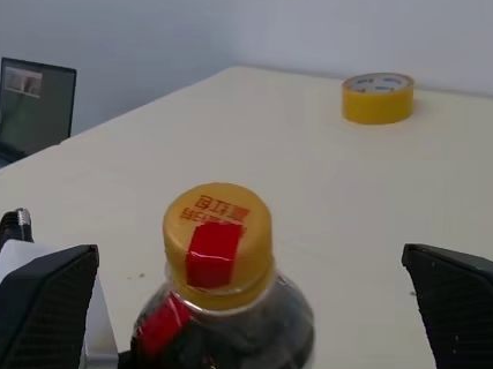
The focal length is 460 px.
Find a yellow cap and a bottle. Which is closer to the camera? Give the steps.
Yellow cap: pixel (218, 221), depth ≈ 11.2 cm
Bottle: pixel (224, 337), depth ≈ 13.2 cm
Compare the depths: 11.2 < 13.2
Closer: yellow cap
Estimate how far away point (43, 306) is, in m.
0.07
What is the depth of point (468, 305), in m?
0.08
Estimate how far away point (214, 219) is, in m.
0.11
